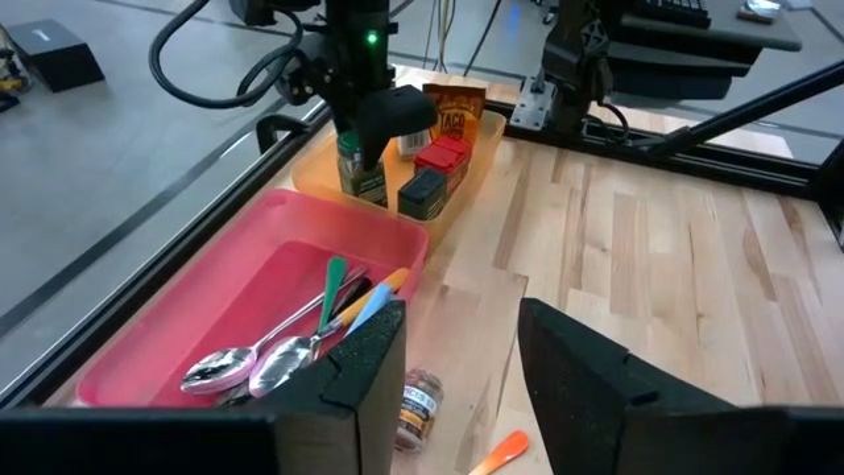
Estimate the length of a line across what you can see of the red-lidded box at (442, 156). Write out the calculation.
True span ≈ 5.4 cm
Edge pixels: (428, 145), (464, 174)
Apparent span = sqrt((464 - 428)^2 + (174 - 145)^2) = 46 px
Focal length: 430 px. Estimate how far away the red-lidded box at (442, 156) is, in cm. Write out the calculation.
Depth = focal length * true span / apparent span = 430 * 5.4 / 46 = 50.5 cm
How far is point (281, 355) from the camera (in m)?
0.378
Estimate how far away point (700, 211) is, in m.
0.566
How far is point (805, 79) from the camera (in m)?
0.512
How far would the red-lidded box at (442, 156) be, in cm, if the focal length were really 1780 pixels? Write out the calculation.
Depth = focal length * true span / apparent span = 1780 * 5.4 / 46 = 209.0 cm
